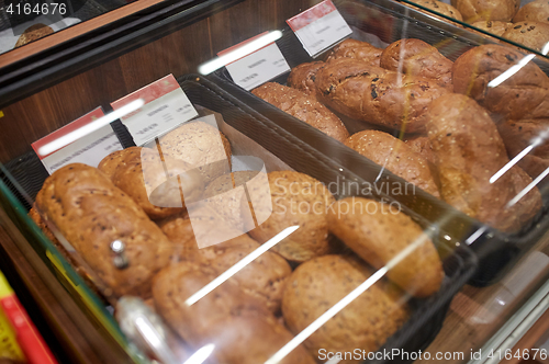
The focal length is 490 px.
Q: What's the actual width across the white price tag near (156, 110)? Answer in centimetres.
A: Roughly 7.9 centimetres
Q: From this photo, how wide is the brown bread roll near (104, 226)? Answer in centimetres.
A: Roughly 6.5 centimetres
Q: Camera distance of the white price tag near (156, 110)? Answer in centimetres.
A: Roughly 57.2 centimetres
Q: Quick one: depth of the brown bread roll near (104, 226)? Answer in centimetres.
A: Roughly 41.4 centimetres
